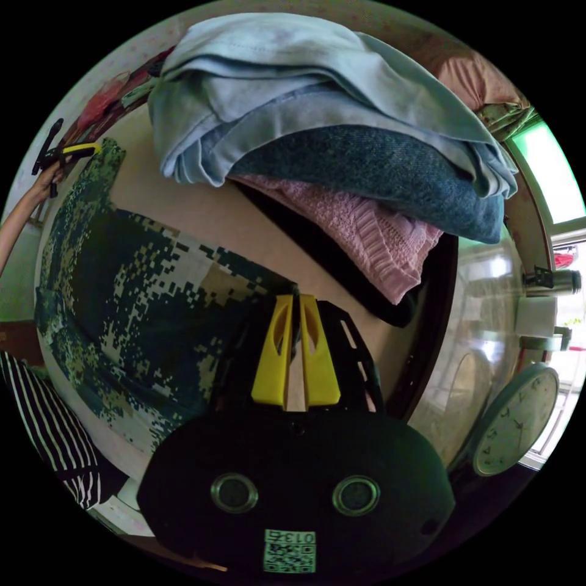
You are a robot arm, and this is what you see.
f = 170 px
In terms of distance from the camera, does point <311, 190> exceed point <187, 401>?
Answer:
no
Which is more close to camera, point <224, 283> or point <336, 182>?
Answer:
Point <336, 182> is nearer.
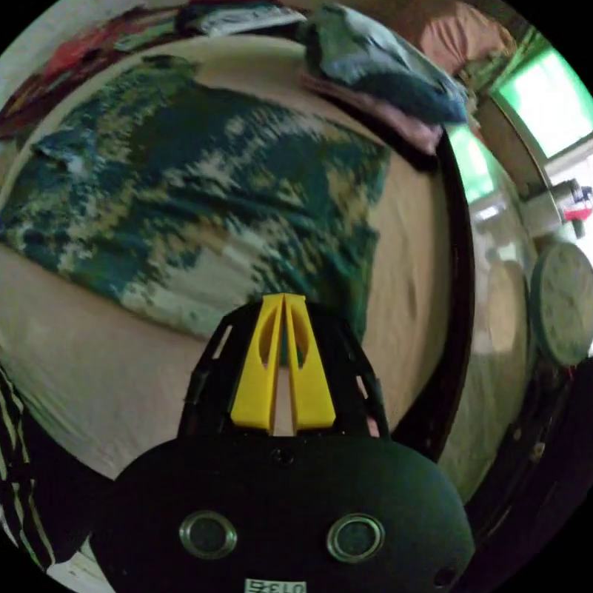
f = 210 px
In terms of distance from the camera, does point <440, 158> exceed point <163, 322>?
Answer:
yes
Which is more close to camera, point <132, 200> or point <409, 229>?
Answer:
Point <132, 200> is nearer.
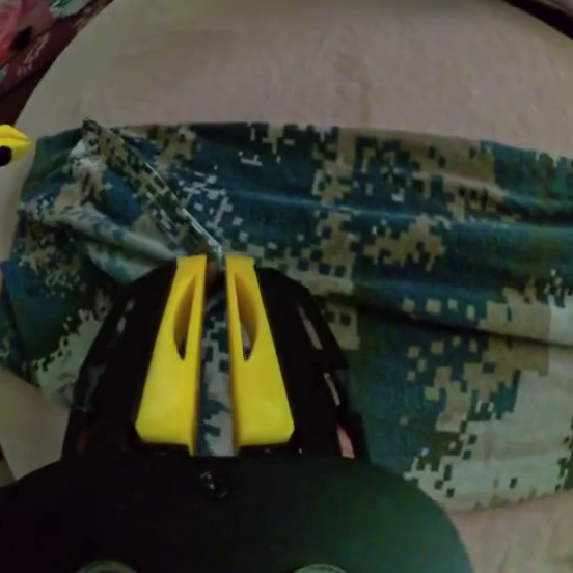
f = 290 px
In terms of distance from the camera, does point <161, 115> exceed point <356, 346>?
Answer:
yes
Which is more close to camera, point <240, 82> or point <362, 273>?
Answer:
Point <362, 273> is nearer.
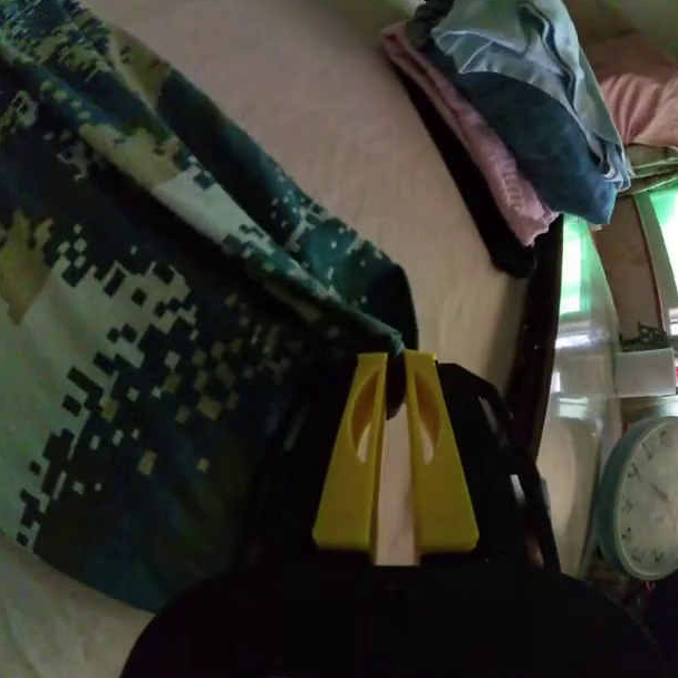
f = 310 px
In terms of distance from the camera, does point <580, 467> exceed point <399, 146>?
Answer:
yes
Which is more close to camera, point <428, 142> or point <272, 133>?
Answer:
Point <272, 133> is nearer.
